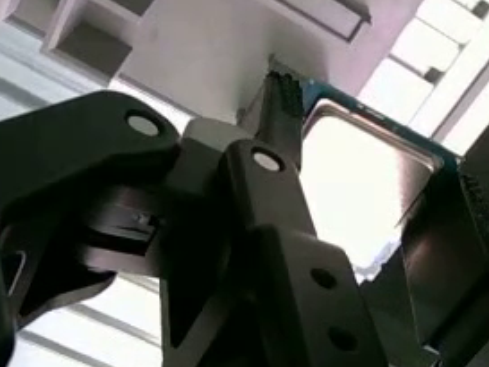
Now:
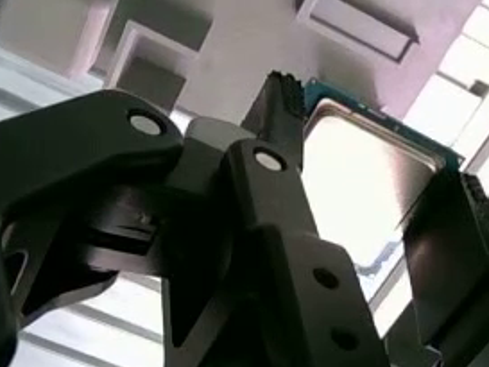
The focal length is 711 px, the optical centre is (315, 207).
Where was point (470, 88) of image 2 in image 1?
[423, 75]
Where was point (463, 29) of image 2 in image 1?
[416, 12]
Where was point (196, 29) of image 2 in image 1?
out of view
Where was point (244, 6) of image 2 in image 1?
out of view
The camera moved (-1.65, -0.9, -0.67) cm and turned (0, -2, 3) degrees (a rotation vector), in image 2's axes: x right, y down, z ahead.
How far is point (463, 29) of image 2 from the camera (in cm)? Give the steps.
Match in image 1: (416, 12)
Lens distortion: small
Corrected for the turn = (416, 12) rotated by (0, 2, -3) degrees = (431, 5)
Disparity in x = 431 − 463 = -32 px
Pixels from centre = 431 − 315 = 116 px
Depth = (focal length × move right − pixels from centre × move ahead) ÷ disparity = (711 × (-1.65) − 116 × (-0.67)) ÷ (-32) = (-1173.15 − (-77.72)) ÷ (-32) = -1095.43 ÷ (-32) = 34.2 cm
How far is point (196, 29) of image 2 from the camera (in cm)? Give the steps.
Match in image 1: out of view, so can't triangulate
Estimated depth ≈ 32.8 cm
